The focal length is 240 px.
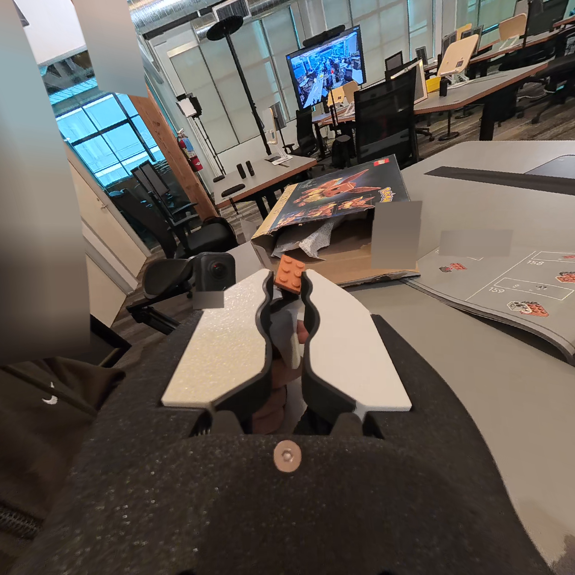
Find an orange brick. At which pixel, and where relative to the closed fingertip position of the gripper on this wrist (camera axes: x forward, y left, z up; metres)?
(290,273), offset (-0.002, -0.002, 0.000)

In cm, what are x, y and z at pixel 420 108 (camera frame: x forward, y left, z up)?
(200.1, -109.9, 148.7)

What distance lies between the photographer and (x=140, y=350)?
1932mm

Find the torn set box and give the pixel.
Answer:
(336, 217)

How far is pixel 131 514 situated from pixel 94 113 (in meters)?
6.238

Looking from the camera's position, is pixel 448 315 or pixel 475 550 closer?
pixel 475 550

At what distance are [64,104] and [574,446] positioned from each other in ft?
19.955

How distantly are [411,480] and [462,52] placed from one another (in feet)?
10.557

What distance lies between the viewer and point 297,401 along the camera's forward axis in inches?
9.82

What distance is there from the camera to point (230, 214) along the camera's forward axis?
4400mm

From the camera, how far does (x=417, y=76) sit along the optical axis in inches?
79.23

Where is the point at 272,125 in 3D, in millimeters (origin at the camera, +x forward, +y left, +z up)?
(1835, 110, 1236)

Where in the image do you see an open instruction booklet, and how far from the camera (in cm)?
(513,289), 24.9 cm

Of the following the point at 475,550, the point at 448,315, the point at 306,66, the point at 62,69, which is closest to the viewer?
the point at 475,550

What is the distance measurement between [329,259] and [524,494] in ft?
1.118

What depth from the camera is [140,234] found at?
401.0 centimetres

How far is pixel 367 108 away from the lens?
5.839 ft

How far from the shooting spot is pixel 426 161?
2.106ft

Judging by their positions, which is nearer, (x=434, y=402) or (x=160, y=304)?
(x=434, y=402)

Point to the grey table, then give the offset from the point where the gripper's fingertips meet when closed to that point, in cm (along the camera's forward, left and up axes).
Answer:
(479,389), offset (5.8, -16.2, -9.4)

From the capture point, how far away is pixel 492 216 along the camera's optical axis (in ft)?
1.220
